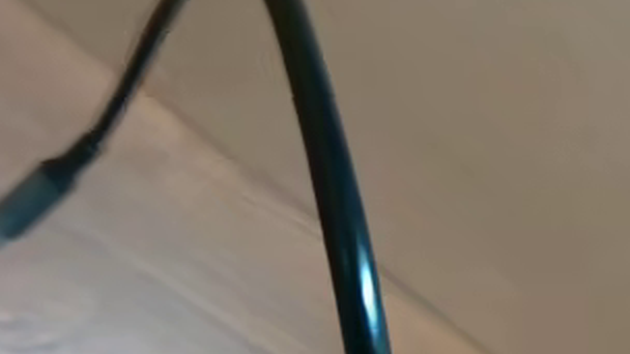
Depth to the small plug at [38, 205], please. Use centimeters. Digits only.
59.6
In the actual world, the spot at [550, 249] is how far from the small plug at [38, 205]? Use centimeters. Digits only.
48.9
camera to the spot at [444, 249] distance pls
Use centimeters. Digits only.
74.1
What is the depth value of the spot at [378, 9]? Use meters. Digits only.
0.544
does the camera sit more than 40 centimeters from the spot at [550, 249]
yep
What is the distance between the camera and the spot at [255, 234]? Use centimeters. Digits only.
71.6
